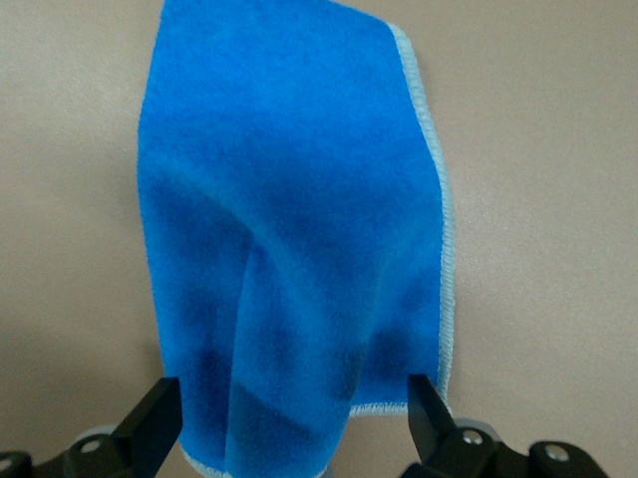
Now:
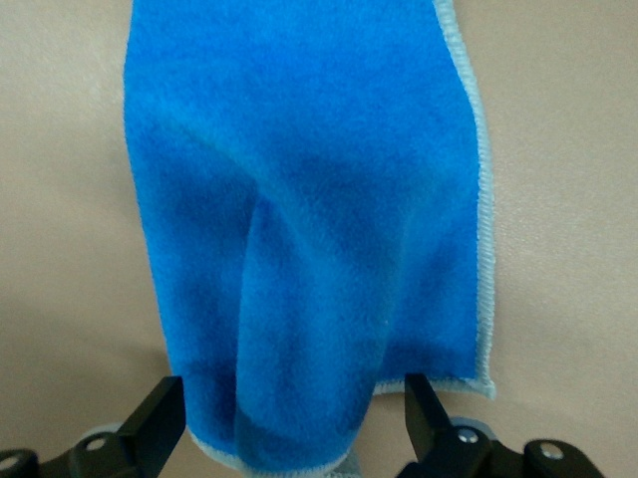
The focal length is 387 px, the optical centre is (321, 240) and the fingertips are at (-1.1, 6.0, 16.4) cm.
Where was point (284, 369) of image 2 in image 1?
[272, 396]
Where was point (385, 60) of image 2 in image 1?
[366, 130]
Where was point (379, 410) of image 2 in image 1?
[353, 432]
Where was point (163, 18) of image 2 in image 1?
[176, 85]
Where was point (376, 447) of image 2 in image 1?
[349, 464]
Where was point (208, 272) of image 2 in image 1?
[206, 306]
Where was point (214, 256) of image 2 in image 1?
[211, 292]
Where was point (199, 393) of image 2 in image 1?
[194, 415]
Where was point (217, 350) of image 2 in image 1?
[211, 376]
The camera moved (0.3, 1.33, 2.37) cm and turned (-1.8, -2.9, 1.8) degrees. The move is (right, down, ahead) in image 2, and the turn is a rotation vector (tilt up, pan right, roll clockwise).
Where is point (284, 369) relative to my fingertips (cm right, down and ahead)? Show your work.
Match in image 1: (272, 396)
Lens distortion: small
Without the rotation = (272, 396) rotated by (1.8, 2.9, -1.8) degrees = (297, 382)
Parallax in x = 297 − 284 = 13 px
Pixels from centre = 297 − 321 = -24 px
Depth = (focal length × move right − pixels from centre × move ahead) / parallax = (387 × 0.3 − (-24) × 2.37) / 13 = (116.1 − (-56.88)) / 13 = 172.98 / 13 = 13.3 cm
Right of the camera = (x − centre x) × depth / focal length = (284 − 321) × 13.3 / 387 = -1.3 cm
Down from the camera = (y − centre y) × depth / focal length = (369 − 240) × 13.3 / 387 = 4.4 cm
Offset = (right, down, depth) − fingertips = (-1.3, 4.4, 13.3) − (-1.1, 6.0, 16.4) = (-0.2, -1.6, -3.1) cm
If I closed now, would that point be between the fingertips? no
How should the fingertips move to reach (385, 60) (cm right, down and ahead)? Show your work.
Match in image 1: (366, 130)
Lens distortion: small
Without the rotation = (366, 130) rotated by (1.8, 2.9, -1.8) degrees = (383, 114)
Parallax in y = 114 − 60 = 54 px
Pixels from centre = 114 − 240 = -126 px
Depth = (focal length × move down − pixels from centre × move ahead) / parallax = (387 × 1.33 − (-126) × 2.37) / 54 = (514.71 − (-298.62)) / 54 = 813.33 / 54 = 15.1 cm
Right of the camera = (x − centre x) × depth / focal length = (385 − 321) × 15.1 / 387 = 2.5 cm
Down from the camera = (y − centre y) × depth / focal length = (60 − 240) × 15.1 / 387 = -7.0 cm
Offset = (right, down, depth) − fingertips = (2.5, -7.0, 15.1) − (-1.1, 6.0, 16.4) = (3.6, -13.0, -1.3) cm
If I closed now, would that point be between the fingertips? no
